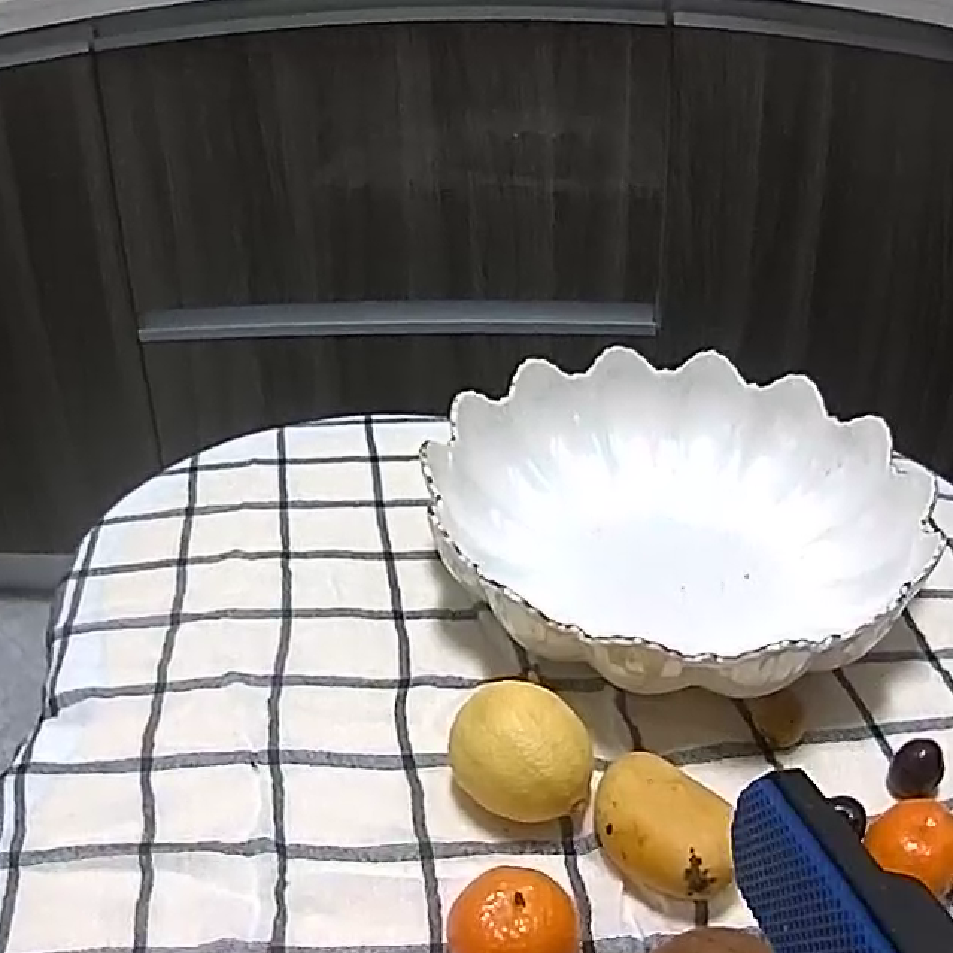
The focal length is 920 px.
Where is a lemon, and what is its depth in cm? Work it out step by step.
Pixel: (518, 750)
Edges: (449, 750), (592, 750)
Size in pixels = 592 - 449 = 143 px
True size ≈ 5.8 cm
Depth = focal length × true size / size in pixels = 920 × 5.8 / 143 = 37.3 cm
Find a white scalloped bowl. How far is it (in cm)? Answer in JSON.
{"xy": [659, 528], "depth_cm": 52.6}
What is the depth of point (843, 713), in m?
0.398
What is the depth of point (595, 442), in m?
0.572
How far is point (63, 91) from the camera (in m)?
0.877
